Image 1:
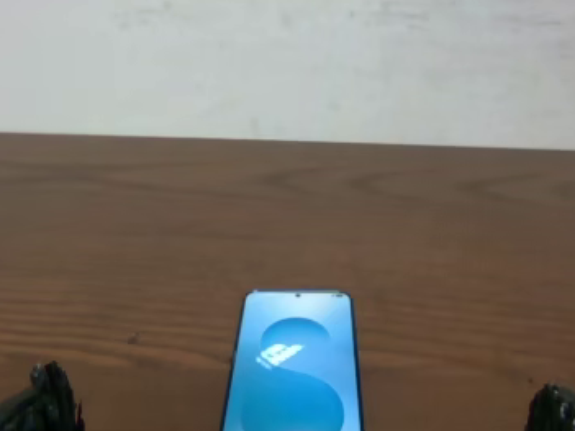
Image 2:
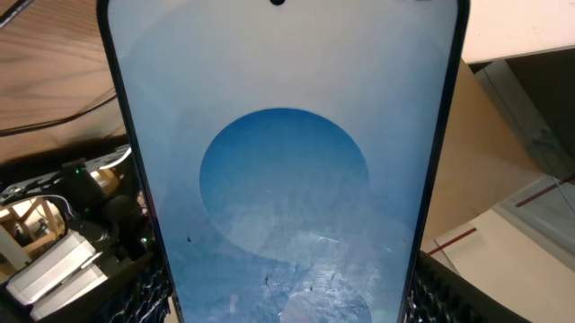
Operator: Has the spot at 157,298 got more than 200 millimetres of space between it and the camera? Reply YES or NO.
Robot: NO
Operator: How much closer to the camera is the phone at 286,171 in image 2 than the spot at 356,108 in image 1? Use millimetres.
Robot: 520 millimetres
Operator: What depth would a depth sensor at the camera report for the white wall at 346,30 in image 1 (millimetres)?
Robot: roughly 554 millimetres
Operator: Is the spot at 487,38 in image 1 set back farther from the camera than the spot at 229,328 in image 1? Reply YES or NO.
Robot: YES
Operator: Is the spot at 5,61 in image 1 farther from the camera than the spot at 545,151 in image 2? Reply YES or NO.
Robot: NO
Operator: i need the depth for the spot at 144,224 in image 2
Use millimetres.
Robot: roughly 458 millimetres
